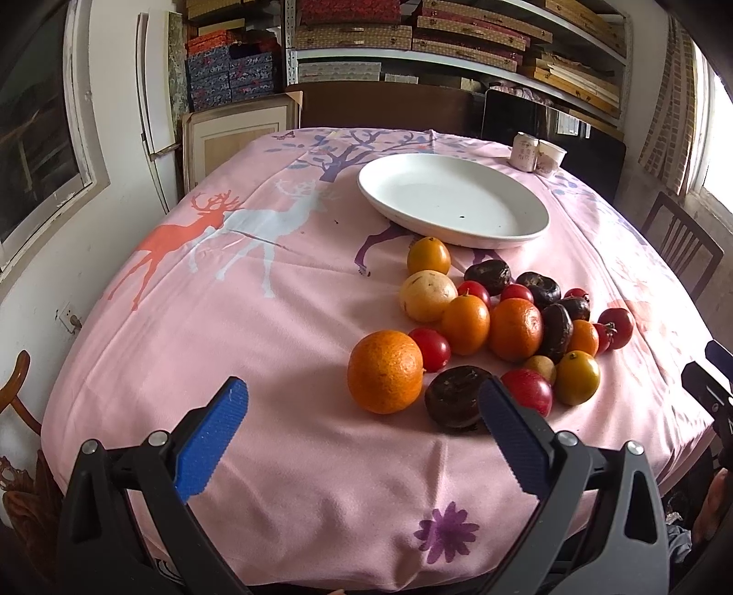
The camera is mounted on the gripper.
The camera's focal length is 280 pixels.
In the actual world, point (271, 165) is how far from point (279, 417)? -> 447 mm
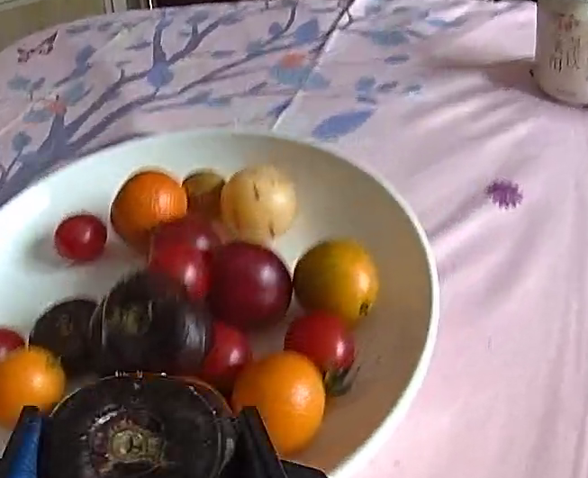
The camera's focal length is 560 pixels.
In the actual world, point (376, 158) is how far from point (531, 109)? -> 153 mm
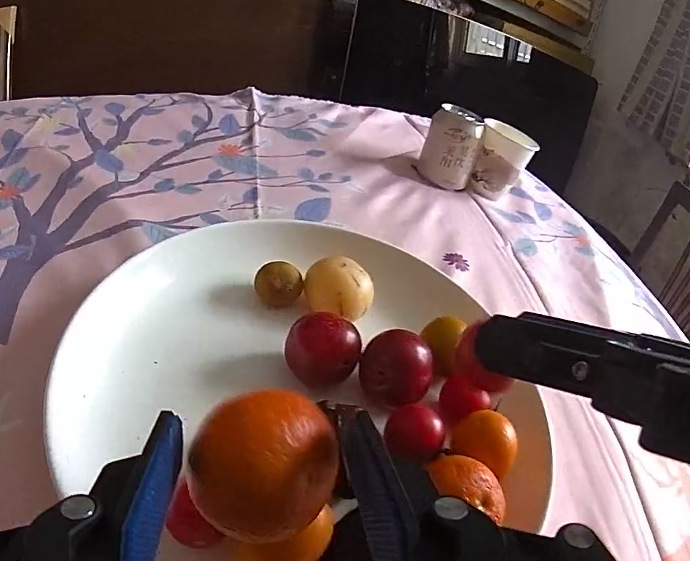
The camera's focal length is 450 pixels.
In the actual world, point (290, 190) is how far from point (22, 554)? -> 382 mm
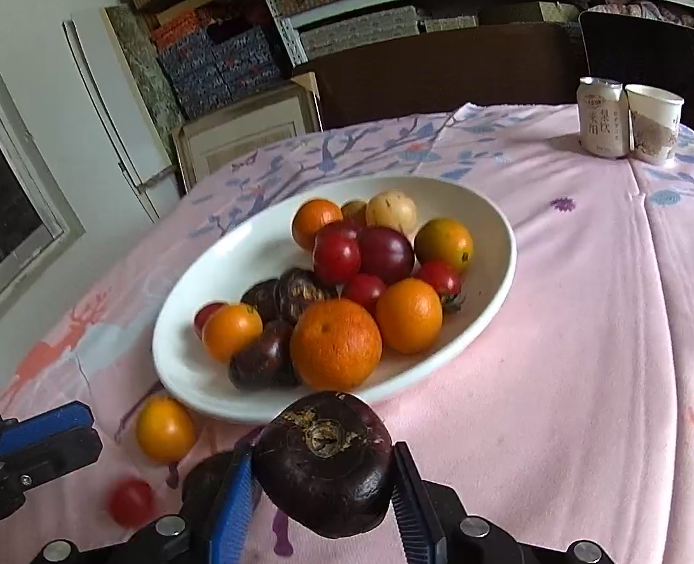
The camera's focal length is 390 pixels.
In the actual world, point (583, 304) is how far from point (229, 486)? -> 219 mm
